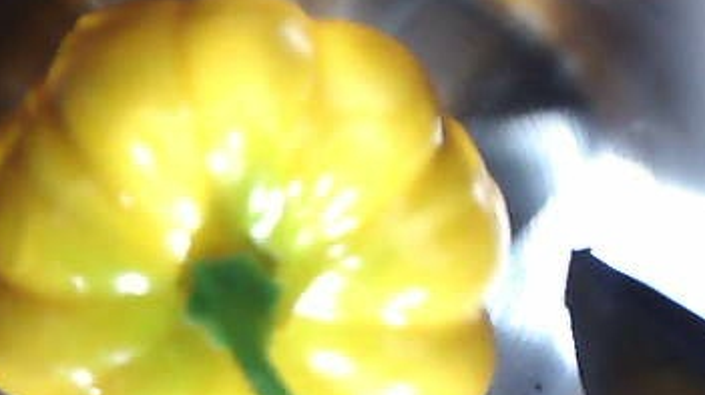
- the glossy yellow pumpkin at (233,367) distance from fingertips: 13 millimeters
